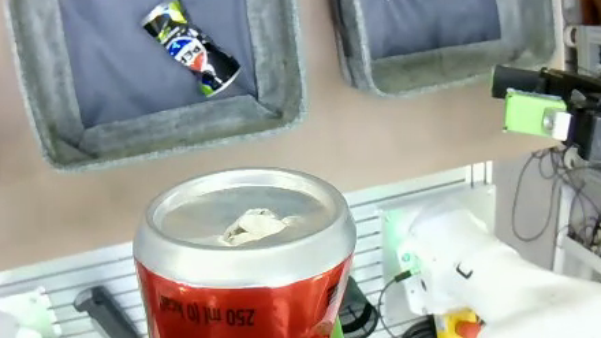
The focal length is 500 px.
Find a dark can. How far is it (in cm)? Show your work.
Pixel: (185, 41)
Edge pixels: (176, 61), (204, 35)
Size in the image = sqrt((204 - 176)^2 + (61 - 35)^2) = 38 px
Real size: about 4.1 cm
Depth = focal length * real size / size in the image = 500 * 4.1 / 38 = 53.9 cm
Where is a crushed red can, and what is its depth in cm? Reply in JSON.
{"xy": [245, 251], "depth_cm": 9.3}
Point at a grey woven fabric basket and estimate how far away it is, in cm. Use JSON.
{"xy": [108, 97], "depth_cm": 54.4}
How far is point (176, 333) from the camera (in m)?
0.104
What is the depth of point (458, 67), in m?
0.586
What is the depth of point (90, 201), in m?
0.591
